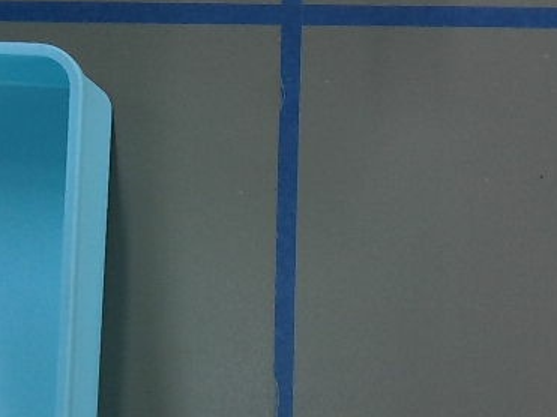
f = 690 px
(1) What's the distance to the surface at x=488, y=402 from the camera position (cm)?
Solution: 37 cm
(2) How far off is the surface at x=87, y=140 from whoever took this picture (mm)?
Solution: 272 mm
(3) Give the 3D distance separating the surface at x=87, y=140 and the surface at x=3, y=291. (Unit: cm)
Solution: 12 cm
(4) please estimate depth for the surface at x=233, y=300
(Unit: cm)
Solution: 36 cm
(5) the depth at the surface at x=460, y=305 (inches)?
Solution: 14 in
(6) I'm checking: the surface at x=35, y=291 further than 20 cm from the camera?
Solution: yes
